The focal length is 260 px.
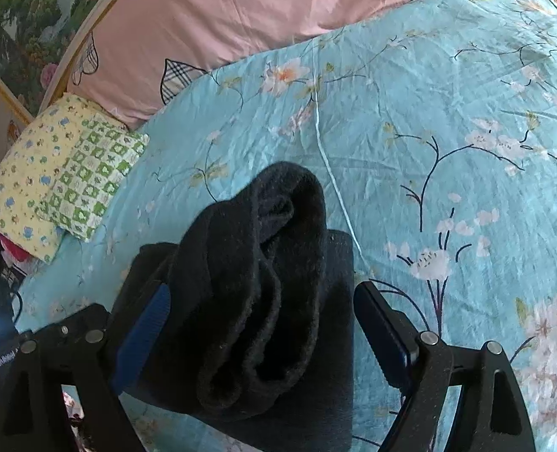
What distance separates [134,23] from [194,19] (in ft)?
0.544

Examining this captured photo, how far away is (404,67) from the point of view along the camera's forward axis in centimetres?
24.5

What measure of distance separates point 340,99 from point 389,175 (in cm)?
15.1

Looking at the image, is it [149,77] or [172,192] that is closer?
[172,192]

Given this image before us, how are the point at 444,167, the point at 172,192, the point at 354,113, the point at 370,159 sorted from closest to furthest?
the point at 444,167 → the point at 370,159 → the point at 354,113 → the point at 172,192

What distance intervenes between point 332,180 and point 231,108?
1.069ft

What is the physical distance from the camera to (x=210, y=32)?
44.0 centimetres

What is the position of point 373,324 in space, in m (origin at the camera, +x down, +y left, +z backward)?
(0.039, -0.038, -0.092)

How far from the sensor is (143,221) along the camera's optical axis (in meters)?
0.397

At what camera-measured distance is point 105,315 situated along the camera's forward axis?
0.458ft

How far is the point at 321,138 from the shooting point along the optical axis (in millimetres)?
267

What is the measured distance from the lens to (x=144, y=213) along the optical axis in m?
0.413

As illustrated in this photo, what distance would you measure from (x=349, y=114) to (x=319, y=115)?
4.5 cm

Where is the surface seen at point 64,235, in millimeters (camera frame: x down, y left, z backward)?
(37, 631, -581)

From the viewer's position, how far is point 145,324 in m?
0.079

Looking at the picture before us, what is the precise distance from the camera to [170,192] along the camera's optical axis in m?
0.399

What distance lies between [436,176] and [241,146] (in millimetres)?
273

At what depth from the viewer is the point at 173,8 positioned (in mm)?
386

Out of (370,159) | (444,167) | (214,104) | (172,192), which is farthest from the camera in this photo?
(214,104)

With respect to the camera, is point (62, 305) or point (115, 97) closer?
point (62, 305)

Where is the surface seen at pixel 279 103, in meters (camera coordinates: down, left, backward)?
(-0.192, -0.003, -0.378)

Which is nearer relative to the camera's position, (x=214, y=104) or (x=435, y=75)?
(x=435, y=75)

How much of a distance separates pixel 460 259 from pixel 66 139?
886mm
